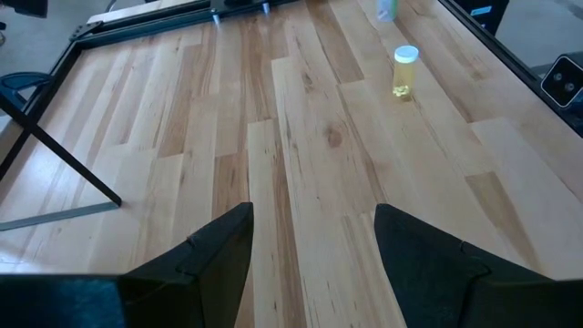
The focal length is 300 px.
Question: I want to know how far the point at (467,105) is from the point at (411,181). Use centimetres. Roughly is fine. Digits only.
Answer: 14

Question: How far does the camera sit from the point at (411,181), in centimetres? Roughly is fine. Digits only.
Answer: 31

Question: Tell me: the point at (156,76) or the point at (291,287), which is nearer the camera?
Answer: point at (291,287)

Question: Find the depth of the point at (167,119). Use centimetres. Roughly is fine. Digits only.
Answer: 45

